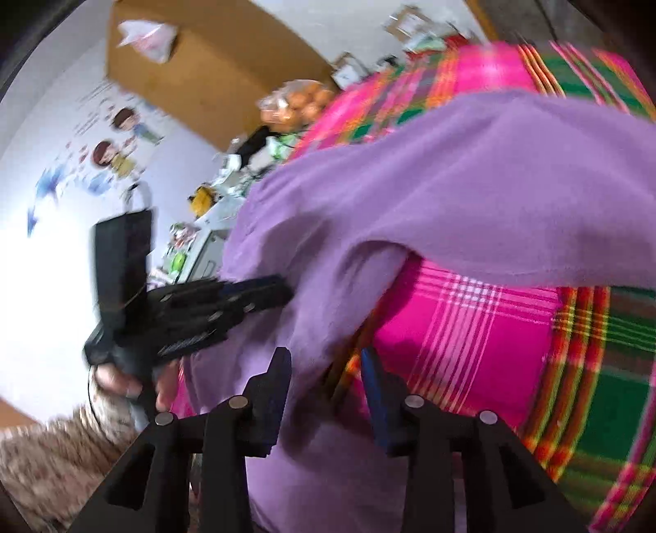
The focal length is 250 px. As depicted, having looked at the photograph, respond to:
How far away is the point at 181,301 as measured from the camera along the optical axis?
0.649 feet

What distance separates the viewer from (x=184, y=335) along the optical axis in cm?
13.6

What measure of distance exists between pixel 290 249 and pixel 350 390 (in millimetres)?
139

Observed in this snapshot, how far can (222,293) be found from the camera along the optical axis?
8.27 inches

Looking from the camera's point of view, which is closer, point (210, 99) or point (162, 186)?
point (210, 99)

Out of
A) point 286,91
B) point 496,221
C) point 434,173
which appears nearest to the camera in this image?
point 496,221

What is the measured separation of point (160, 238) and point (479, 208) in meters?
1.78

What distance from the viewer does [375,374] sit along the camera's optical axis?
98mm

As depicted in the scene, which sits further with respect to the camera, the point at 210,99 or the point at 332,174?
the point at 210,99

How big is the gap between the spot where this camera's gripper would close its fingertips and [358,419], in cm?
4.4

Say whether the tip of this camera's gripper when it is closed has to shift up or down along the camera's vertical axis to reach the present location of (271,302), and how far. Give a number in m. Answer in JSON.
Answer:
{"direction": "up", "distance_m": 0.025}

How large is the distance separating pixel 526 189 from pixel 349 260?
125 mm

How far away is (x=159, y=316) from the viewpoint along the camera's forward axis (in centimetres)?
15.6

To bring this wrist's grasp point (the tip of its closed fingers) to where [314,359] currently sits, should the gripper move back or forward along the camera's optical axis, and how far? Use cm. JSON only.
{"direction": "forward", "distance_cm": 2.2}

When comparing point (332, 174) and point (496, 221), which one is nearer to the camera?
point (496, 221)

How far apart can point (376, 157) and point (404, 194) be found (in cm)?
6.3

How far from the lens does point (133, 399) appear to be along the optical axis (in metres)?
0.16

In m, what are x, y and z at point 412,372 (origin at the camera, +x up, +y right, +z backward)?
(-0.046, 0.047, -0.125)

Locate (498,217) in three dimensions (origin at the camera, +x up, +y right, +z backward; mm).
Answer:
(39, 96, -112)

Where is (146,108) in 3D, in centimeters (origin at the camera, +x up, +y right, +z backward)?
(127.9, -128.0, -109.8)

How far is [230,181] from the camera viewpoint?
2.819 feet

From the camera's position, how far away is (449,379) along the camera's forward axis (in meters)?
0.11

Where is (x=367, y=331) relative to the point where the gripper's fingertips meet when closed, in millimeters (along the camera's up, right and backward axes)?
(9, 26, -27)

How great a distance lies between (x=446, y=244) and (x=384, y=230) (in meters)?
0.04

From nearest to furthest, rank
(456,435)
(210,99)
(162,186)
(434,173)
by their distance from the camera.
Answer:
1. (456,435)
2. (434,173)
3. (210,99)
4. (162,186)

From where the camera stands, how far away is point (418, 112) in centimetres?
22.0

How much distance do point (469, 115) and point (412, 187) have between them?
0.280 feet
